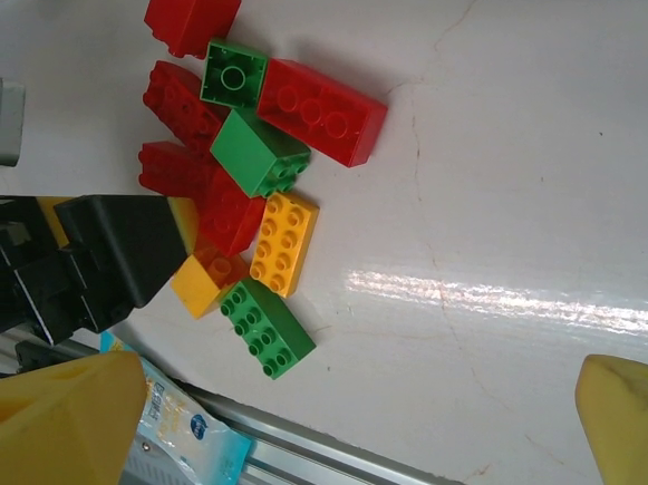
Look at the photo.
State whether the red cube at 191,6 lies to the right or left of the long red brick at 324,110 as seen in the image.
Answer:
left
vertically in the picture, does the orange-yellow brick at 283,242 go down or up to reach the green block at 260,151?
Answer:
up
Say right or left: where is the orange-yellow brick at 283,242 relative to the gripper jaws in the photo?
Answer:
left
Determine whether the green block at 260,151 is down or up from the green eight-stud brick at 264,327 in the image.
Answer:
up
